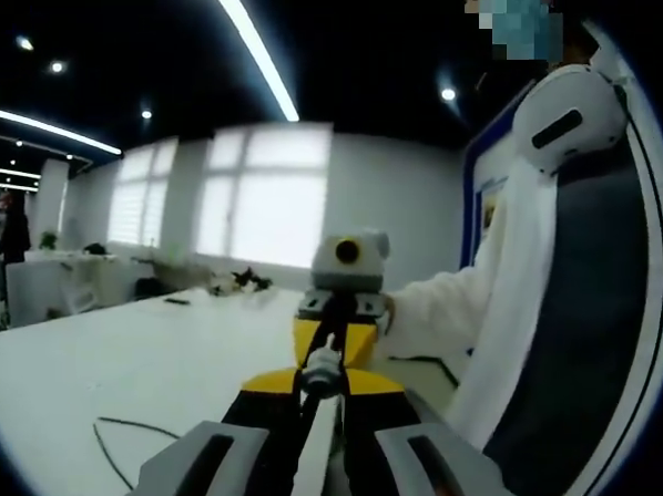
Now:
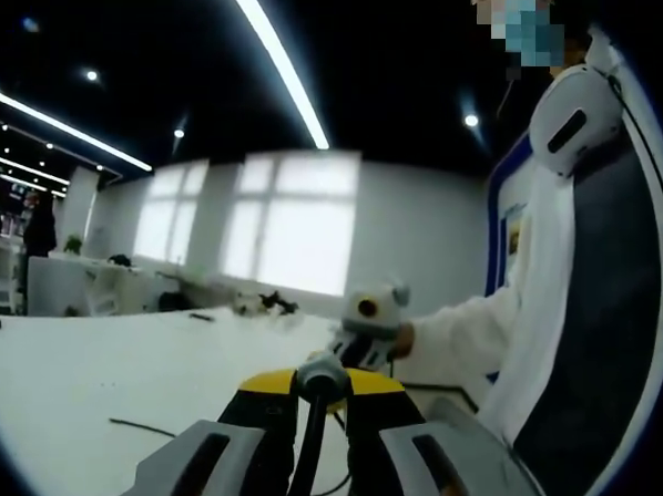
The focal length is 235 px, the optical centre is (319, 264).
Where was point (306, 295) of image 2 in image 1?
[279, 269]
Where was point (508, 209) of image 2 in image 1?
[484, 183]
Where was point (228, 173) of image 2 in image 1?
[198, 150]
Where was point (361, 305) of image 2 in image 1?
moved
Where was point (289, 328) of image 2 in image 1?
[264, 305]
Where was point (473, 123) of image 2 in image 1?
[450, 97]
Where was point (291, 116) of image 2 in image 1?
[260, 91]
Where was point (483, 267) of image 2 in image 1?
[458, 238]
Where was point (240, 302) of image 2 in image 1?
[214, 282]
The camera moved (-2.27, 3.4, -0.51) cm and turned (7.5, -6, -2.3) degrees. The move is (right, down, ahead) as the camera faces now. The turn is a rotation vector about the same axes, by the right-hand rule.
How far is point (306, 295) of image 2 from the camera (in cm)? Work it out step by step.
Match in image 1: (279, 269)
Lens distortion: small
Corrected for the turn = (279, 269) rotated by (-7.5, 6, 2.3) degrees = (303, 299)
Parallax in y = 299 − 295 = 4 px, too small to triangulate
Depth by eye ≈ 253.8 cm
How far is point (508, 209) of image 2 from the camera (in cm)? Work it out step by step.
Match in image 1: (484, 183)
Lens distortion: too large to triangulate
Depth by eye ≈ 166.6 cm
